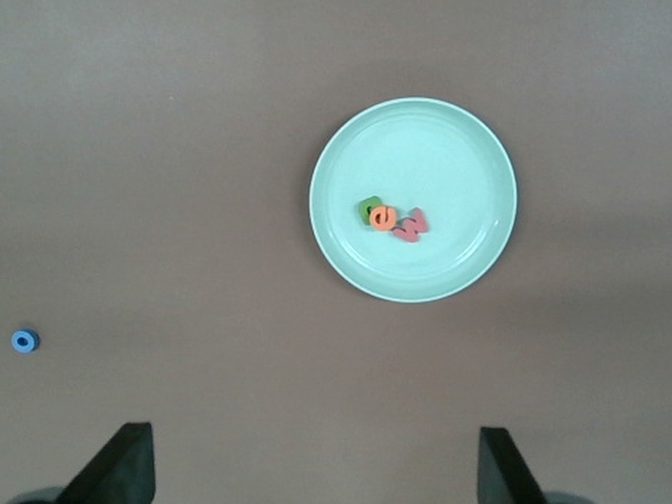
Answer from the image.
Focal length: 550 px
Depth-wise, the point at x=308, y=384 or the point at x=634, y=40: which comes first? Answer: the point at x=634, y=40
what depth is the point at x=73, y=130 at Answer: 0.549 metres
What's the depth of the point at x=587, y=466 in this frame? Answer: 0.612 metres
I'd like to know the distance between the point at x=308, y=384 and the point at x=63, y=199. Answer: 0.319 metres
